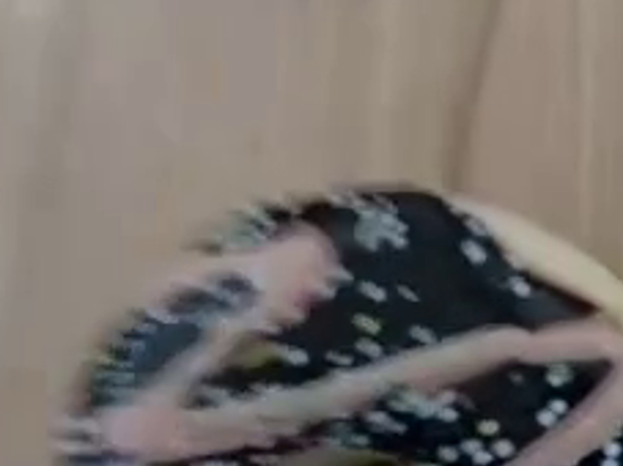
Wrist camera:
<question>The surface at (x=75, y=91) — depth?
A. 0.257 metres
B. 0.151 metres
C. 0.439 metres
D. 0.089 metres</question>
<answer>B.</answer>
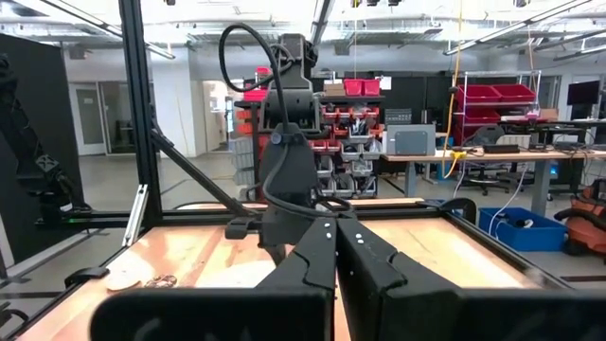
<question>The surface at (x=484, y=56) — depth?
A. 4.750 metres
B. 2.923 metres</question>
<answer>A.</answer>
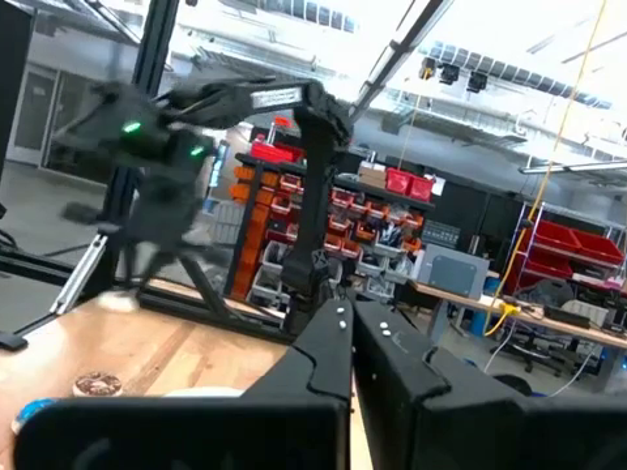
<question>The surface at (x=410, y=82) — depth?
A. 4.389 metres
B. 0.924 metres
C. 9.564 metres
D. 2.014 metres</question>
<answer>A.</answer>
